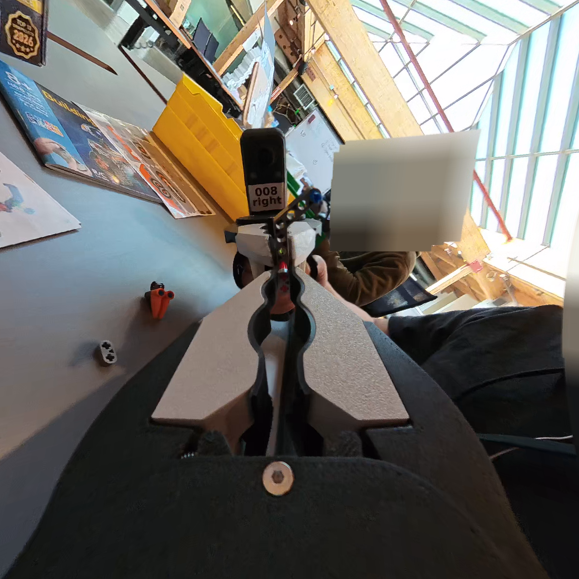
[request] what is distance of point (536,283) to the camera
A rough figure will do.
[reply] The camera is 493 centimetres from point (536,283).
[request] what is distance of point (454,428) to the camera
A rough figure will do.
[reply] The camera is 6 centimetres from point (454,428).
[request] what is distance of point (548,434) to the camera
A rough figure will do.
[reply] The camera is 22 centimetres from point (548,434).
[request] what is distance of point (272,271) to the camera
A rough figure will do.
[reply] The camera is 13 centimetres from point (272,271).
